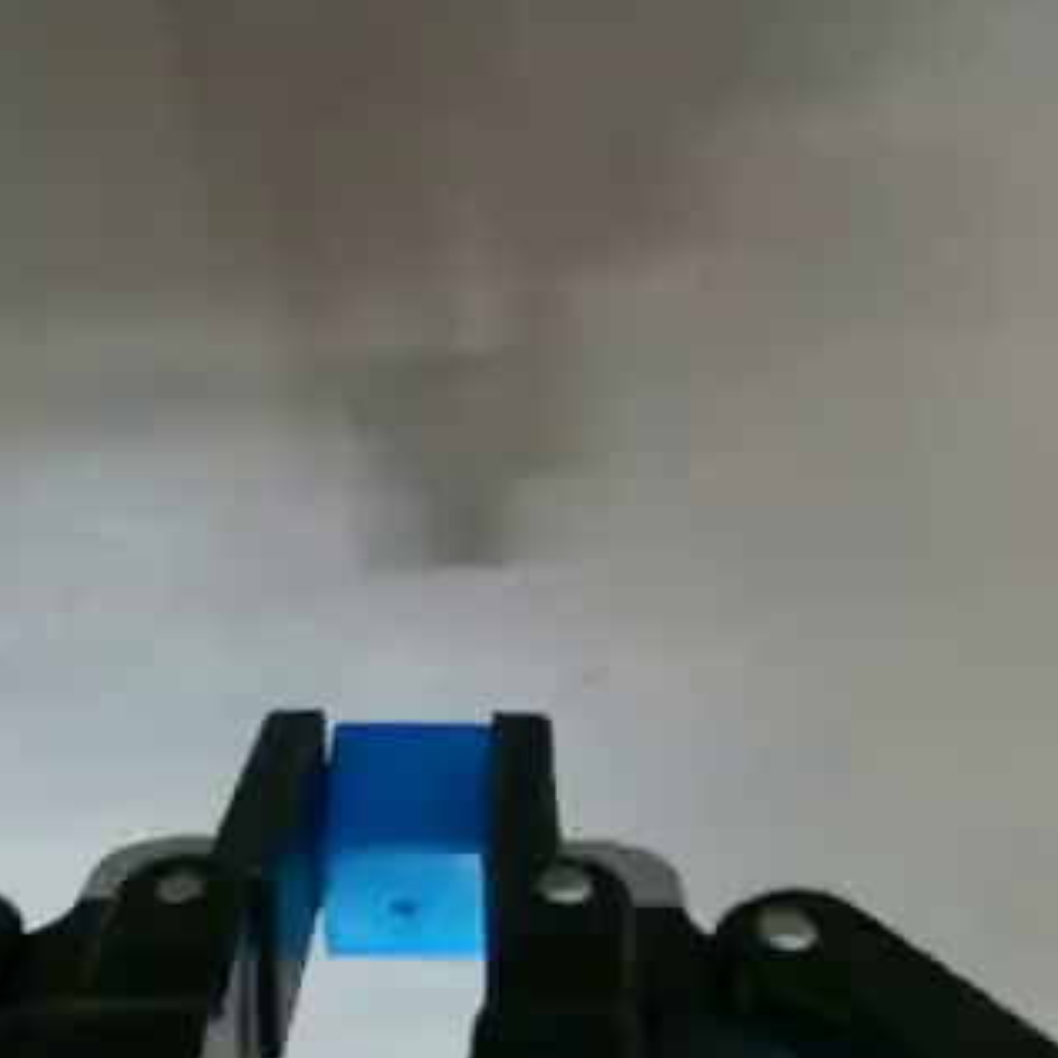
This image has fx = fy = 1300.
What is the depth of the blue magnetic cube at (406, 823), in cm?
13.5
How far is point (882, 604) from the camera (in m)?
0.18
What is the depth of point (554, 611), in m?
0.18
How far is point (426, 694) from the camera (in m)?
0.19
